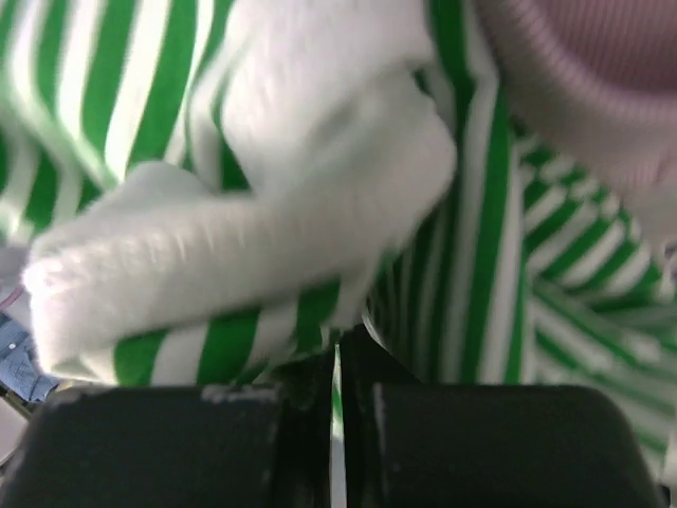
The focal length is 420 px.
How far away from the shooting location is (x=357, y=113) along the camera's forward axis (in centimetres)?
7.8

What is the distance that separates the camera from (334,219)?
7.6cm

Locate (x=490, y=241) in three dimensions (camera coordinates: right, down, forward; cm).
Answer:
(3.4, -0.4, 9.5)

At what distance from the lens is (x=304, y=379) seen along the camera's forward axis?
0.083 m

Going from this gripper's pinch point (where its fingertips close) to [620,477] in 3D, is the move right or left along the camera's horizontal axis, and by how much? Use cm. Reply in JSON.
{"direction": "right", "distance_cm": 2.2}

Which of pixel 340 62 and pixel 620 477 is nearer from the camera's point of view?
pixel 620 477

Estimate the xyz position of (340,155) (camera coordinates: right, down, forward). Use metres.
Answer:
(0.000, -0.019, 0.077)

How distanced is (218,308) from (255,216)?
0.017 m

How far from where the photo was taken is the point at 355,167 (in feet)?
0.252

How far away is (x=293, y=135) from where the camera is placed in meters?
0.078

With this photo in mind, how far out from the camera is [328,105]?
7.6 centimetres

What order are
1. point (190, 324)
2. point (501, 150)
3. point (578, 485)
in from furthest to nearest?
point (501, 150)
point (190, 324)
point (578, 485)

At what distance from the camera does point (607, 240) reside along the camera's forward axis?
0.124 metres

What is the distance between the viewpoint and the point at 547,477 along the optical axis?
0.098ft

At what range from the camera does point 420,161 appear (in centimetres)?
8.2

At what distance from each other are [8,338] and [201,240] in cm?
139.6

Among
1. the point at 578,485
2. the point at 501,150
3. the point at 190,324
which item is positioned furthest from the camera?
the point at 501,150

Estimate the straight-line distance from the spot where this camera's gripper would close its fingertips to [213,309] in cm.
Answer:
8.0

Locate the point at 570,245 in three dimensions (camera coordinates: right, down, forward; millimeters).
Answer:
(68, -4, 123)

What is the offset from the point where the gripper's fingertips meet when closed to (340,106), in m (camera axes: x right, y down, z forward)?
(0.001, -0.047, -0.073)

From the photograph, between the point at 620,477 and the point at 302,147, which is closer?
the point at 620,477

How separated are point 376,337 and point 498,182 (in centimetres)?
5.0

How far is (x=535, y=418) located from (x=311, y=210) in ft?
0.171

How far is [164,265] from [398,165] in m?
0.046

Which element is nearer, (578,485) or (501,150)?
(578,485)
